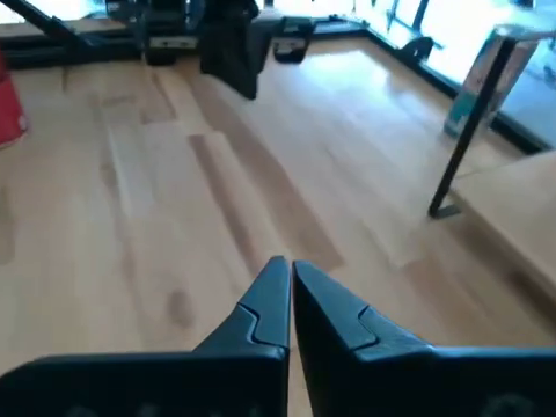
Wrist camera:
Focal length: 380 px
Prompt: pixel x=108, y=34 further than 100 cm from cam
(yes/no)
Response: no

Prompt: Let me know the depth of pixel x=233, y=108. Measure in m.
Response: 0.511 m

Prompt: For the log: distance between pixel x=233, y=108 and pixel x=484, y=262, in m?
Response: 0.351 m

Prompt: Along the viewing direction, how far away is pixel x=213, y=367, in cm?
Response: 3.4 cm

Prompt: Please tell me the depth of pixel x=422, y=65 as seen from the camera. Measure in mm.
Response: 633 mm

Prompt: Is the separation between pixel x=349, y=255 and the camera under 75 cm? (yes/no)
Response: yes

